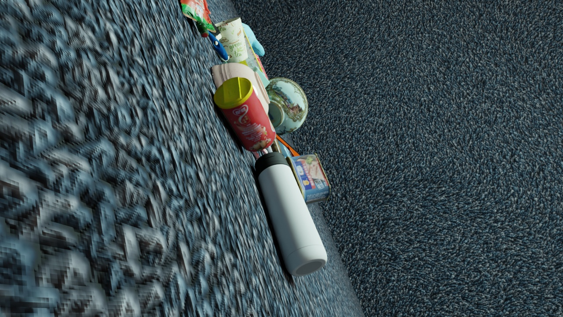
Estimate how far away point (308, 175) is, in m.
0.736
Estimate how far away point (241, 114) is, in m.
0.655
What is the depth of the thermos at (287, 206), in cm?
71.1
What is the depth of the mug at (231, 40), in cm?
99.3
